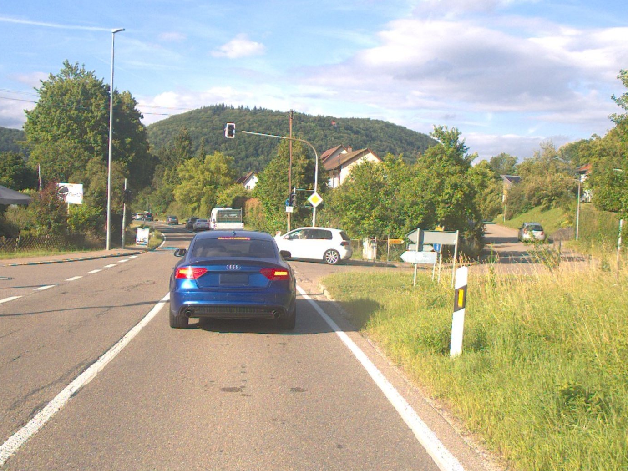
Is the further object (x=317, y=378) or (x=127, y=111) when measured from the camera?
(x=127, y=111)

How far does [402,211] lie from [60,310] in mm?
24477

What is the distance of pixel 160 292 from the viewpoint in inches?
643

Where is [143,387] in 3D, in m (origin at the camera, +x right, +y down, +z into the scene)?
(-1.62, 1.37, 6.93)

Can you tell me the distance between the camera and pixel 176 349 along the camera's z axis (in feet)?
29.3

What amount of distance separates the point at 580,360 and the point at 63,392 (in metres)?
5.30

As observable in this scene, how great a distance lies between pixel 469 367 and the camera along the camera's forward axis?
7089 millimetres

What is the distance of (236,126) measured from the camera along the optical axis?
38.5 metres

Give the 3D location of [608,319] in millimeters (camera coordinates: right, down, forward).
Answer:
(3371, 917, 8568)

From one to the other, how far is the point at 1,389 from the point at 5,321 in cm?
518

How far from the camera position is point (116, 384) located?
6.84 metres

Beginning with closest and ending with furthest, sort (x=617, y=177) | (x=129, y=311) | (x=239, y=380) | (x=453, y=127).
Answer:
(x=239, y=380) → (x=129, y=311) → (x=617, y=177) → (x=453, y=127)

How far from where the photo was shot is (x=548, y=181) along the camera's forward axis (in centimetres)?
7867

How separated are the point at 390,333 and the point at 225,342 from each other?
2.16 m

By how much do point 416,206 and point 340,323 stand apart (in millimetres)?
24427

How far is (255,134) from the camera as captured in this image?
128 ft

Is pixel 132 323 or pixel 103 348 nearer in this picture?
pixel 103 348

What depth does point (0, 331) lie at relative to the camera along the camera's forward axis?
1024cm

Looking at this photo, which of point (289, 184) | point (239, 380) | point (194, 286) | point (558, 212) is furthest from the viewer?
point (558, 212)

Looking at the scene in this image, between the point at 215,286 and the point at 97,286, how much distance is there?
961 cm

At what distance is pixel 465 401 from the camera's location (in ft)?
20.8

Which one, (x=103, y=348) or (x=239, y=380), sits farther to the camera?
(x=103, y=348)

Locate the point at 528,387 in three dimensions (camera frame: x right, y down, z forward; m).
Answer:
(1.82, 1.23, 6.32)
